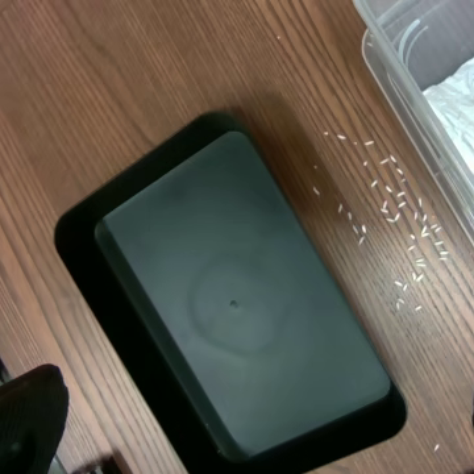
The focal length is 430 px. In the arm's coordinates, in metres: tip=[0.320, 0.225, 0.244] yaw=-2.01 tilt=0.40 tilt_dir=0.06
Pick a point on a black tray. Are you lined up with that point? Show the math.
Black tray: at (231, 303)
Where the gripper would land: (333, 247)
Gap right in the picture ≈ -0.086 m
Gap up in the picture ≈ -0.052 m
Picture right, in the arm's axes = (cos(yaw), sin(yaw)) = (cos(-2.01), sin(-2.01)) = (-0.425, -0.905)
Picture up, in the arm's axes = (-sin(yaw), cos(yaw)) = (0.905, -0.425)
Move = gap right × picture right + gap up × picture up = -0.086 × (-0.425, -0.905) + (-0.052) × (0.905, -0.425) = (-0.011, 0.100) m
New position = tip + move = (0.320, 0.225) + (-0.011, 0.100) = (0.309, 0.325) m
Length of the move = √((-0.011)² + 0.100²) = 0.101 m
Lined up (within 0.02 m)? 0.101 ≥ 0.02, so no
